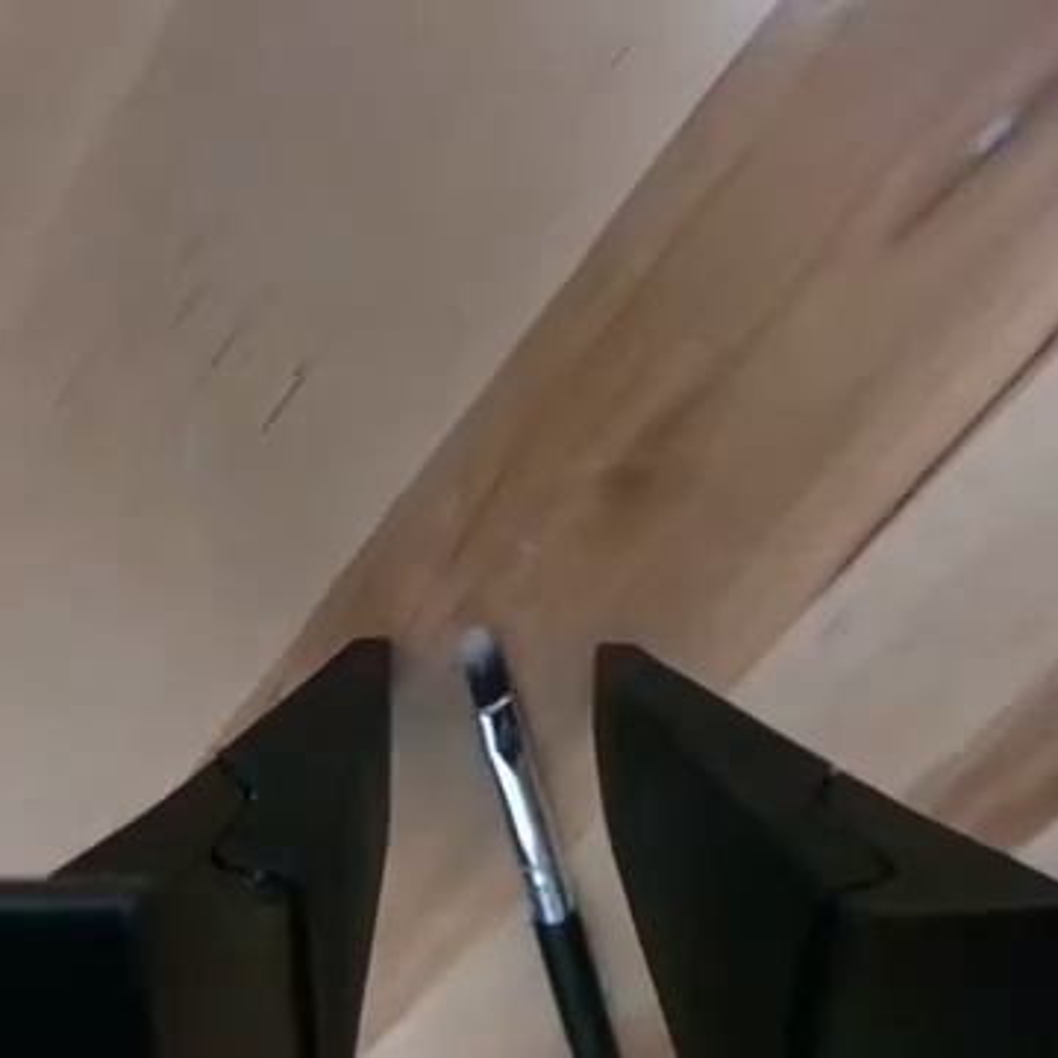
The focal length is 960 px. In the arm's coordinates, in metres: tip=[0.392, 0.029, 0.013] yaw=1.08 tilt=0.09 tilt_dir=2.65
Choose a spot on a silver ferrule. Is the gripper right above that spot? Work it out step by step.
Silver ferrule: at (501, 724)
Where the gripper would land: (490, 685)
Gap right in the image ≈ 0.002 m
Gap up in the image ≈ -0.006 m
Image right, in the arm's axes = (cos(yaw), sin(yaw)) = (cos(1.08), sin(1.08)) = (0.471, 0.882)
Image up, in the arm's axes = (-sin(yaw), cos(yaw)) = (-0.882, 0.471)
Move = gap right × image right + gap up × image up = 0.002 × (0.471, 0.882) + (-0.006) × (-0.882, 0.471) = (0.006, -0.001) m
Goal = tip + move = (0.392, 0.029) + (0.006, -0.001) = (0.398, 0.028) m
Length of the move = √(0.006² + (-0.001)²) = 0.006 m
Lined up (within 0.02 m)? 0.006 < 0.02, so yes
